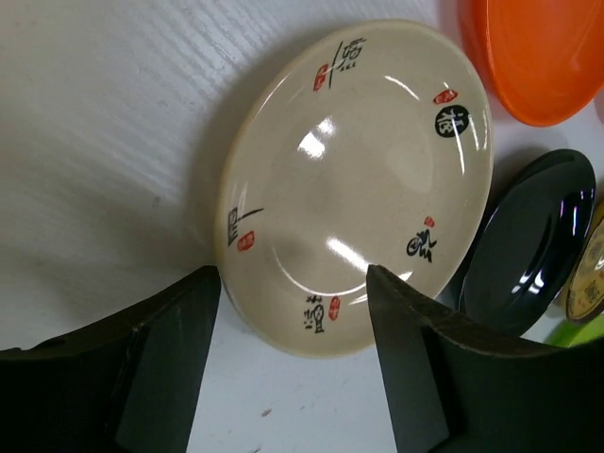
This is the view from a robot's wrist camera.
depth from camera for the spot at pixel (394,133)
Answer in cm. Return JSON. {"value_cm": 17.5}
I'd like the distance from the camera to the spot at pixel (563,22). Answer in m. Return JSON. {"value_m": 0.203}
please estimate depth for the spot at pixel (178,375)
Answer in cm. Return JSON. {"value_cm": 10.3}
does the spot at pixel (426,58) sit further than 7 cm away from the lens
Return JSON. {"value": true}
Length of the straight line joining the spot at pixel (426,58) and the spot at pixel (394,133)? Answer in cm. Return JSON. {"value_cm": 3.4}
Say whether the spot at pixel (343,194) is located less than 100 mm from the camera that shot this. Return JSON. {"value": false}
